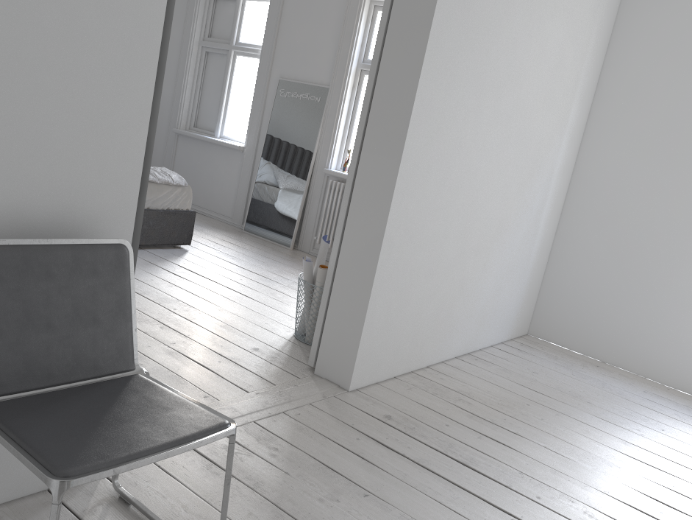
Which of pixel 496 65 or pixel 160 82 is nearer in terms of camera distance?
pixel 160 82

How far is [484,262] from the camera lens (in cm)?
396

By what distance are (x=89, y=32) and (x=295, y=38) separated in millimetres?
4865

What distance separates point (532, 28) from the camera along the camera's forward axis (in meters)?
3.57

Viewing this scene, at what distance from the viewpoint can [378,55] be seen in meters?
2.99

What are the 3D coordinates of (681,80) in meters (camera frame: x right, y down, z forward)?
(2.19, -1.17, 4.29)

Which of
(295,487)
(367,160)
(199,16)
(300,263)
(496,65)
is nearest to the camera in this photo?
(295,487)

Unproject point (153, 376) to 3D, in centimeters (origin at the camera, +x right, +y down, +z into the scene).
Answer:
(-84, 51, 284)

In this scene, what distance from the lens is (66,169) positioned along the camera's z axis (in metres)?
1.69

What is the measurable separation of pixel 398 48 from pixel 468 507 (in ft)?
6.31

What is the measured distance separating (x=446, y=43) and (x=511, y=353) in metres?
2.23

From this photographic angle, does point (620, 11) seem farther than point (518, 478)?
Yes

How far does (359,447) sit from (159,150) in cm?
577

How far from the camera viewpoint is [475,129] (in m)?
3.38

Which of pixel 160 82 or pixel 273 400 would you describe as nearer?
pixel 160 82

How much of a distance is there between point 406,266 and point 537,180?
1.49m

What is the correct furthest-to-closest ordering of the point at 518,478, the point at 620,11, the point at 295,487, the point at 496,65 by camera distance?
the point at 620,11 → the point at 496,65 → the point at 518,478 → the point at 295,487

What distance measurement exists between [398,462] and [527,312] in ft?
8.43

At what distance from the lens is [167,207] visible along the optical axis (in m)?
5.04

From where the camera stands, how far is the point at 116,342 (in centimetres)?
175

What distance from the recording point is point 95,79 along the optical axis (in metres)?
1.69

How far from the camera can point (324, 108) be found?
6022mm

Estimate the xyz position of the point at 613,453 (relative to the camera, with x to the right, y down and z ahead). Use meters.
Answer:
(1.27, 0.91, 3.09)
